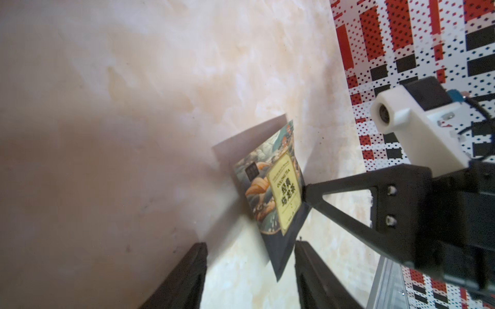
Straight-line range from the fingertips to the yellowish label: 6.5 cm.
